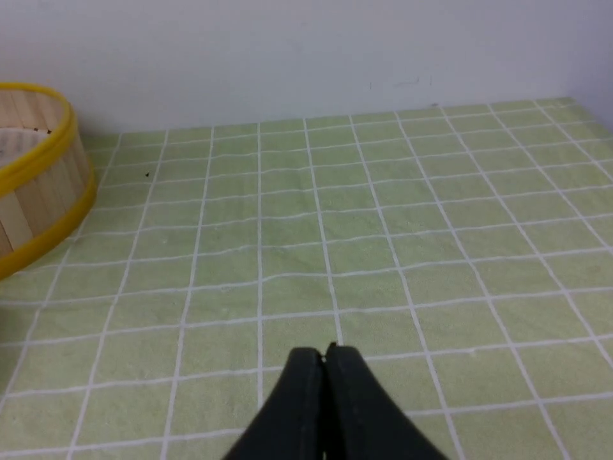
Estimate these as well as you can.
If I drew a straight line from pixel (214, 317) to pixel (159, 223), how long would it be?
Options: 1 centimetre | 6 centimetres | 3 centimetres | 13 centimetres
13 centimetres
Along the viewing direction, how far away is pixel (159, 223)?
Options: 83 centimetres | 45 centimetres
45 centimetres
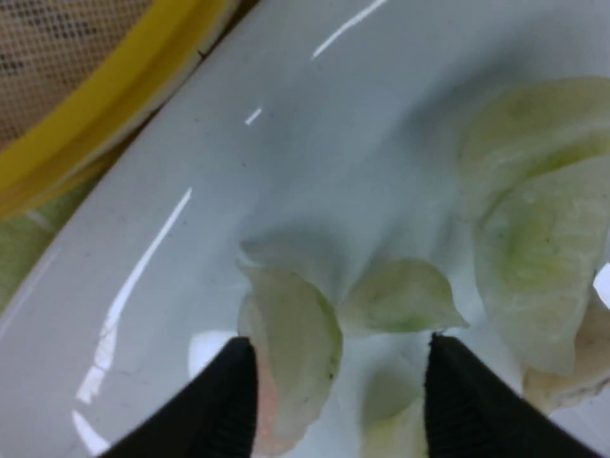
If I drew a straight line from pixel (313, 302) to pixel (417, 69), how long would it be?
Options: 7 centimetres | 10 centimetres
7 centimetres
Along the viewing direction, how far away is pixel (511, 377)?
Options: 17 centimetres | 11 centimetres | 26 centimetres
17 centimetres
